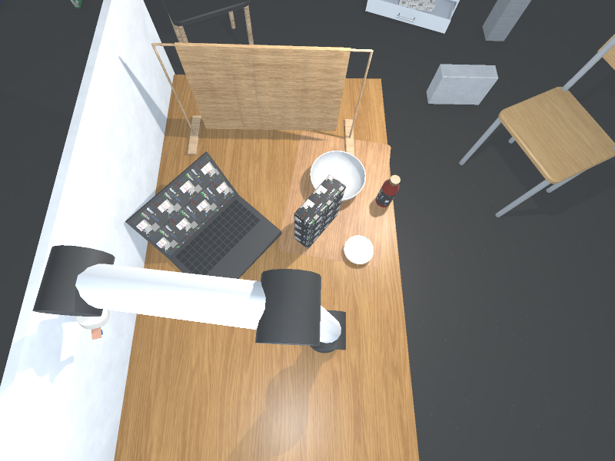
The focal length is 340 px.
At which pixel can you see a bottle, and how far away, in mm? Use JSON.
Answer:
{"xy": [388, 191], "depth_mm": 1057}

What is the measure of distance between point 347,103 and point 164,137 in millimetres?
686

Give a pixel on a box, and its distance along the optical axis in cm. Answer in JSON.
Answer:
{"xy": [318, 211], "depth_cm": 91.1}

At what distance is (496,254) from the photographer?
1.914 m

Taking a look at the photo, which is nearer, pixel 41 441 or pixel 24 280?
pixel 41 441

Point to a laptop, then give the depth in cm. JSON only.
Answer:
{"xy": [204, 223], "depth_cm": 109.7}

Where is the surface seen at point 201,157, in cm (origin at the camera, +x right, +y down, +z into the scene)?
(-31.1, -21.6, 100.7)

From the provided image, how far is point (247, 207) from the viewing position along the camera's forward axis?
1127 mm

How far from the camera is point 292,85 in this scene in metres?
0.983

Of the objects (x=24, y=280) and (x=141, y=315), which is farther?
(x=24, y=280)

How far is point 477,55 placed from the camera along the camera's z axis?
240.2 centimetres

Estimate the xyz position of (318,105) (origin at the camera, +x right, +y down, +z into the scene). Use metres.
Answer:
(0.035, -0.388, 1.062)

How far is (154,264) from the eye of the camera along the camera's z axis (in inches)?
41.95

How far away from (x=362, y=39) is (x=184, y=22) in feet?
4.020

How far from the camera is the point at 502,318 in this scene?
179.7cm

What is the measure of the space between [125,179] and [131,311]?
604 mm

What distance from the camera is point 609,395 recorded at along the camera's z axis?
5.545 ft

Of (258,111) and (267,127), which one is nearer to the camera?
(258,111)

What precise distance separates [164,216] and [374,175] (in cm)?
69.9

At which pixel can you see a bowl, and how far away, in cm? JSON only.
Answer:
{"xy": [358, 250], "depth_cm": 110.1}

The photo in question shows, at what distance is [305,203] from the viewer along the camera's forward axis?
917mm
